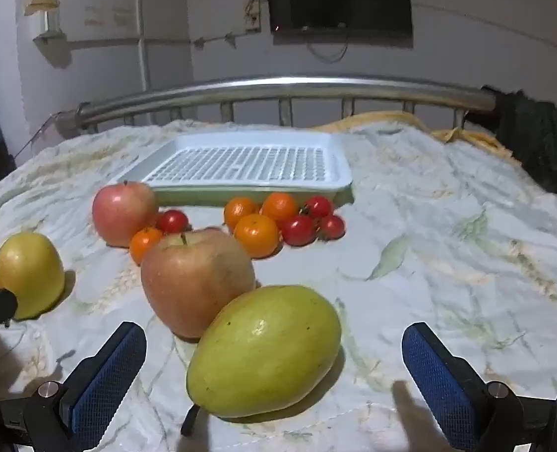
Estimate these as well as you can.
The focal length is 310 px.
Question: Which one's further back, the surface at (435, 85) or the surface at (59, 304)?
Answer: The surface at (435, 85).

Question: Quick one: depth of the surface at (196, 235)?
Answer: 19.4 cm.

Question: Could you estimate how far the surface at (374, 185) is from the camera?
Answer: 40.2 cm.

